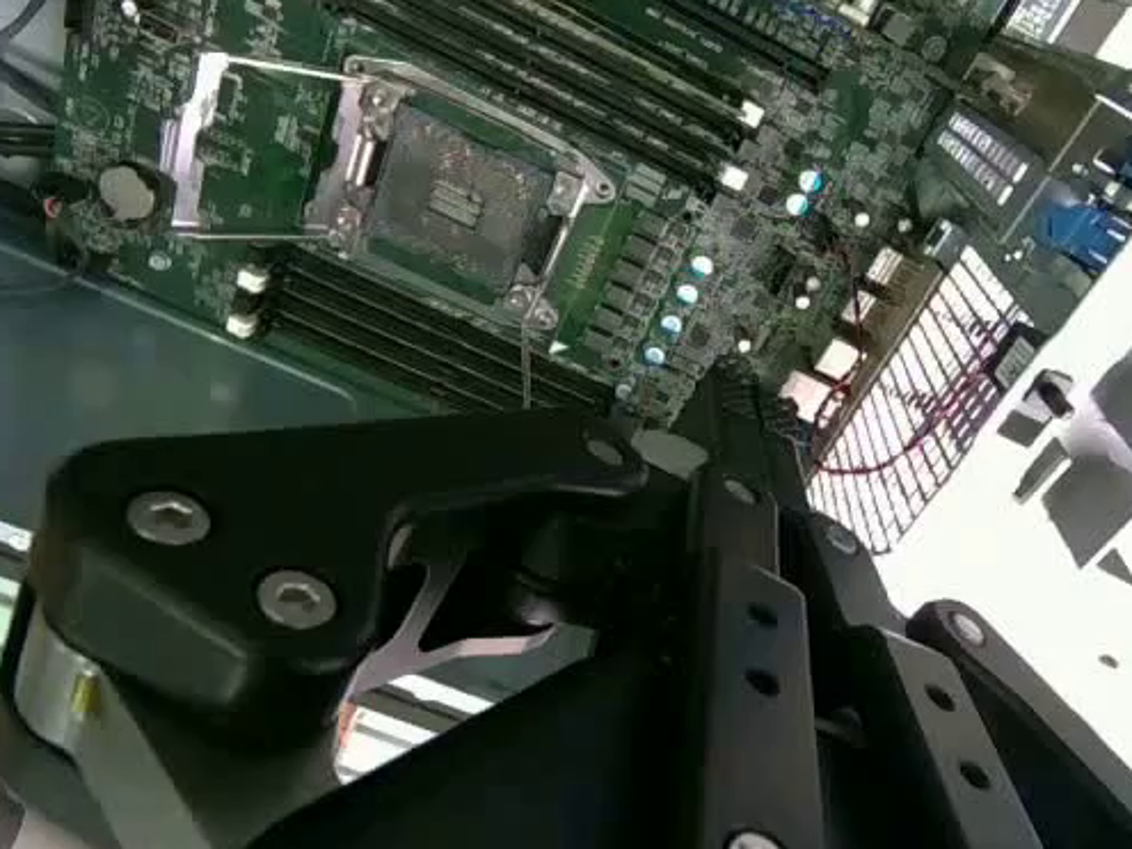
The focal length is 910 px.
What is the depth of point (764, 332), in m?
0.36
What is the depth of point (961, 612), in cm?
12.1
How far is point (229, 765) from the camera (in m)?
0.07
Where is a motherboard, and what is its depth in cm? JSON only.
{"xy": [447, 172], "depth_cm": 33.0}
